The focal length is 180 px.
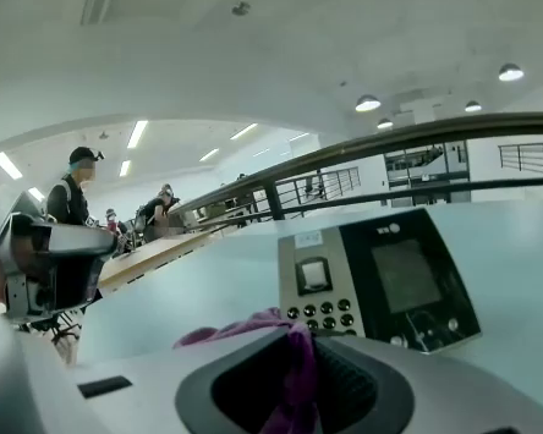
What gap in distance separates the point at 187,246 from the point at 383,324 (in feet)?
4.173

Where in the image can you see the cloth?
[297,397]

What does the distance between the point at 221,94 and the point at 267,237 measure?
8.796 feet

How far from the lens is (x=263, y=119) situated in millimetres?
3140

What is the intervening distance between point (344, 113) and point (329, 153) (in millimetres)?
5186

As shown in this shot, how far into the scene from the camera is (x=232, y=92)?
2.543 meters

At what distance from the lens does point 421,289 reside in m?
0.104

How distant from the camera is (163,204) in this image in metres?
2.304

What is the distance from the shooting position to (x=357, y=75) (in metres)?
3.239

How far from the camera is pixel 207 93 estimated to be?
2.296 m

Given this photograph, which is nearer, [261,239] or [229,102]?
[261,239]

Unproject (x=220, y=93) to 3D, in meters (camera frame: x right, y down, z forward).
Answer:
(-0.762, -1.771, 2.424)

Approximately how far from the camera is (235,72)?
2.424 meters

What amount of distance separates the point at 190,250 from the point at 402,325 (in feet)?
4.249

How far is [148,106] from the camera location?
1.855m

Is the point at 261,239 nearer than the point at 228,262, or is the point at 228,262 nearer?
the point at 228,262

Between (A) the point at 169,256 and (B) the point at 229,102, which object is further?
(B) the point at 229,102

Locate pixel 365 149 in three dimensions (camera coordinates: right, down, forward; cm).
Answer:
(33.7, -25.6, 61.2)
